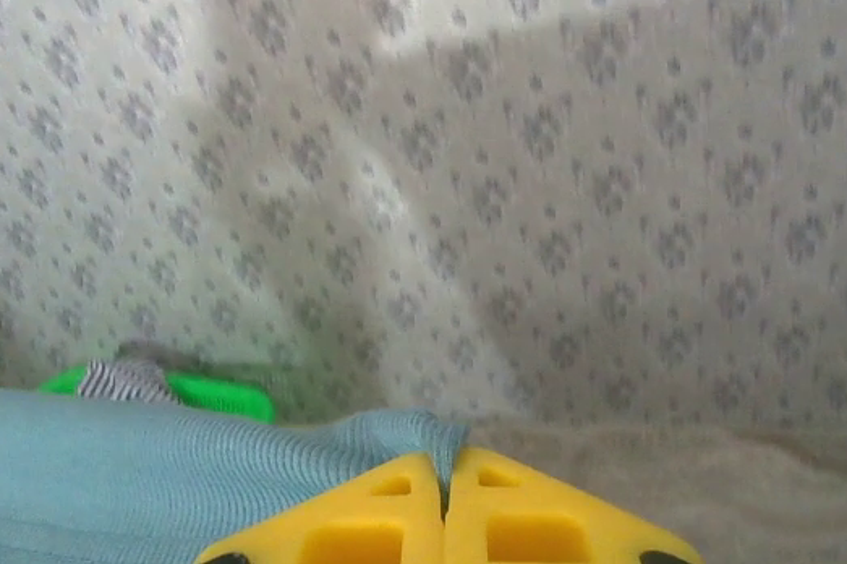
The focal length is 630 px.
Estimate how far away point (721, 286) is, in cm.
62.5
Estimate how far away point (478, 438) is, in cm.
74.9
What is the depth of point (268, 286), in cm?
73.5
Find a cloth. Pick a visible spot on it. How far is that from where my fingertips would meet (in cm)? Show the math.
Where the fingertips would meet: at (443, 483), depth ≈ 9.3 cm
Cloth: at (122, 380), depth ≈ 76.4 cm
Forward = object depth - fingertip depth = 76.4 - 9.3 = 67.1 cm
Right of the fingertips ≈ -38.3 cm
Down from the fingertips ≈ 13.0 cm
Distance = sqrt(forward^2 + right^2 + down^2) = sqrt(67.1^2 + (-38.3)^2 + 13.0^2) = 78.3 cm
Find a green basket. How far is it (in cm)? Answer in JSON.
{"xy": [201, 393], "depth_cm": 76.7}
